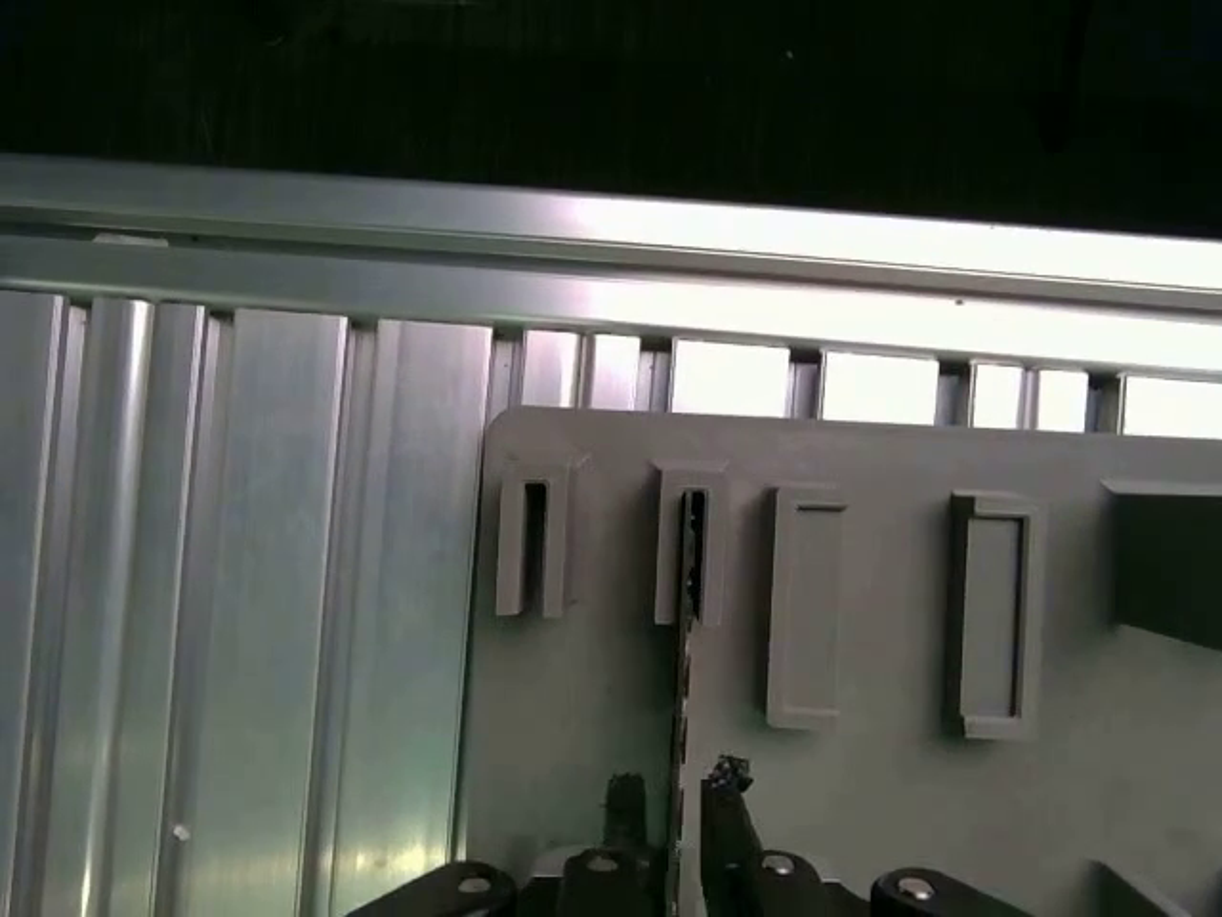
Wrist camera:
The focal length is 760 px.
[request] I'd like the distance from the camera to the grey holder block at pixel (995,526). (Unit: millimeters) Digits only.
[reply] 184
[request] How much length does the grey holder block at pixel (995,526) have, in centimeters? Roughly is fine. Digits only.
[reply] 6
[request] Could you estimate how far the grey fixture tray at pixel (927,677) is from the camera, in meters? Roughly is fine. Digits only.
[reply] 0.19
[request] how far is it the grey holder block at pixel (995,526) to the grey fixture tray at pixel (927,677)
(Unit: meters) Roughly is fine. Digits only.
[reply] 0.04
